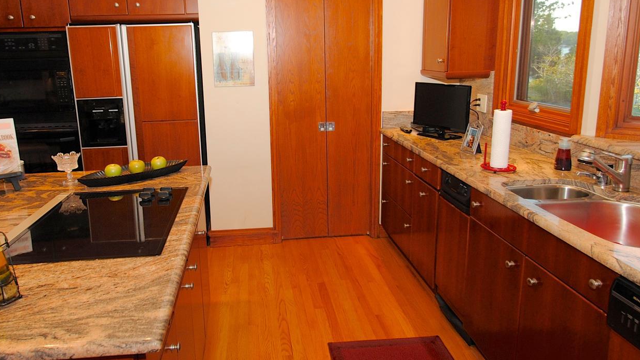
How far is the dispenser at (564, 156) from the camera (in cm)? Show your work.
Edge pixels: (565, 138), (562, 170)
True size ~ 15.5 cm
Apparent size = sqrt((565 - 562)**2 + (170 - 138)**2) = 32 px
Focal length ~ 440 px
Depth = focal length * true size / apparent size = 440 * 15.5 / 32 = 213.1 cm
